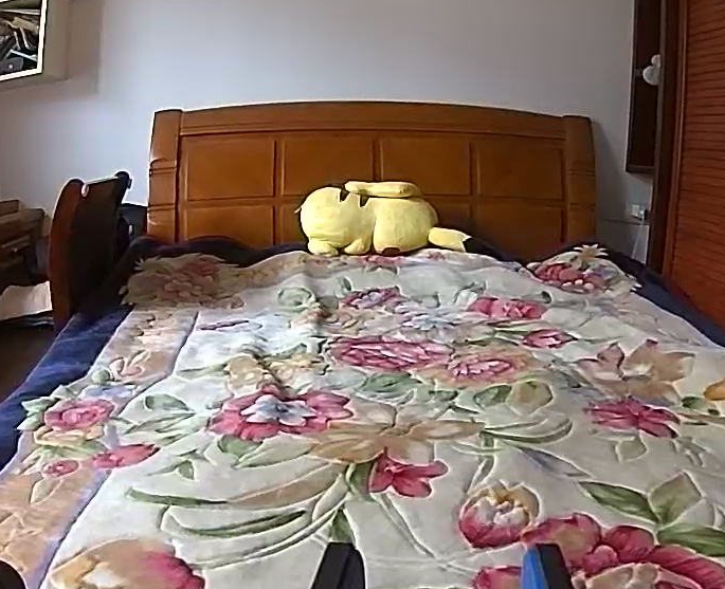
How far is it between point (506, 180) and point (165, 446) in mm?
1526

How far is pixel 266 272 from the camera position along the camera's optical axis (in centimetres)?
172.9

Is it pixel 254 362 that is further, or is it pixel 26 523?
pixel 254 362

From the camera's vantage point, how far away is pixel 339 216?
5.927 ft

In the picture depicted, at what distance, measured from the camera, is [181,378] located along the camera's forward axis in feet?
3.596

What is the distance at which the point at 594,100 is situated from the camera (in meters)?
2.096

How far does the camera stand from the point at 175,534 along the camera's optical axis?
620 mm

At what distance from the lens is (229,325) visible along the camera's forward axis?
140.8 cm

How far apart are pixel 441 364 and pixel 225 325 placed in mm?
515

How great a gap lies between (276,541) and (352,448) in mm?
220

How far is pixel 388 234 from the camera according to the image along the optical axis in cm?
180.4

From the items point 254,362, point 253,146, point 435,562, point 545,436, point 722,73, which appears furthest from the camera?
point 253,146

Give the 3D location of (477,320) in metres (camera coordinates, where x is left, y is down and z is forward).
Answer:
(-0.249, 0.056, 1.409)

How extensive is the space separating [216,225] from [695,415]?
1.541m

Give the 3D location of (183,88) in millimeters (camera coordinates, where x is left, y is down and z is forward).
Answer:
(597, -693, 2051)

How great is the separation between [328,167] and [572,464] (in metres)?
1.456

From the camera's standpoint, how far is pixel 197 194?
6.638 ft

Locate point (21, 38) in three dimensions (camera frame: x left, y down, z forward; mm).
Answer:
(1101, -857, 1794)

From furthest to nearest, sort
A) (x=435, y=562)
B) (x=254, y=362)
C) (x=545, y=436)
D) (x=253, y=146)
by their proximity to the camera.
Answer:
(x=253, y=146)
(x=254, y=362)
(x=545, y=436)
(x=435, y=562)

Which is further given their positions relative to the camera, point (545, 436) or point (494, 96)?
point (494, 96)

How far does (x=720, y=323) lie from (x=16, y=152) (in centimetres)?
226.7

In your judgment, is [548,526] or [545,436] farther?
[545,436]

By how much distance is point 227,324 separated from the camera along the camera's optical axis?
140.8 centimetres
